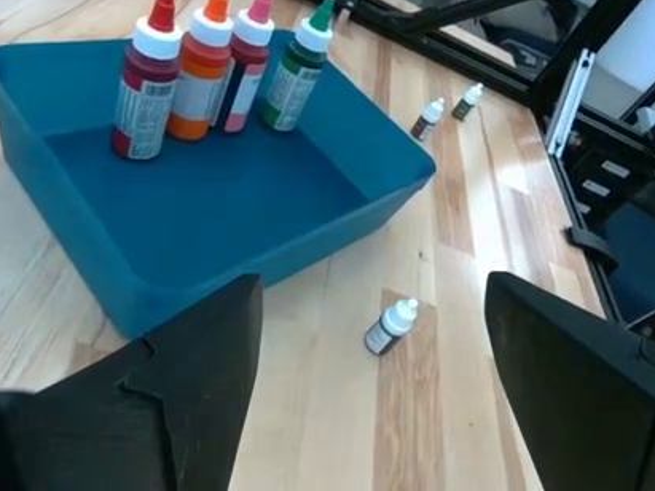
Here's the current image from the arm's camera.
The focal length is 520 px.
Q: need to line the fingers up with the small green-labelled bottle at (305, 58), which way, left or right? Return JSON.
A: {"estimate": "left"}
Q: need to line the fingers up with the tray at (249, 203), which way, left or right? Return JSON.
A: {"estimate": "left"}
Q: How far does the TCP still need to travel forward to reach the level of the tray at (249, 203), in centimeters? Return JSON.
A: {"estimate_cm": 26.9}
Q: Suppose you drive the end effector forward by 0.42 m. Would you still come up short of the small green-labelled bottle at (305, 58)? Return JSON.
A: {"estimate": false}
